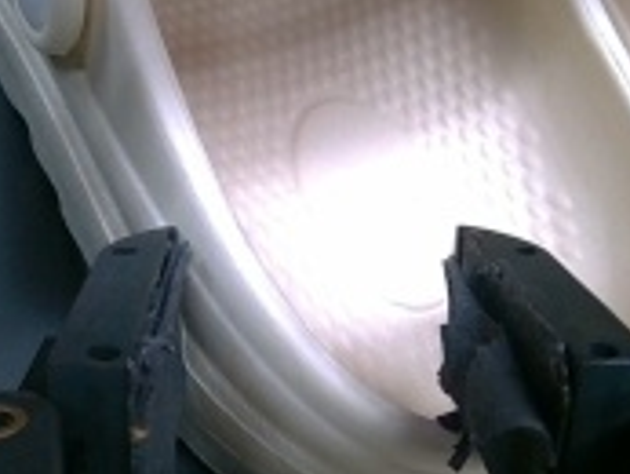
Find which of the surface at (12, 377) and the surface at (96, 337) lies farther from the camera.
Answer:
the surface at (12, 377)
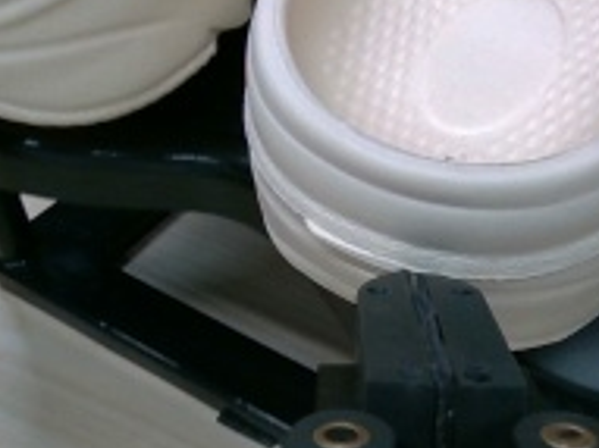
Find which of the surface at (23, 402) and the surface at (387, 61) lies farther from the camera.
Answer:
the surface at (23, 402)
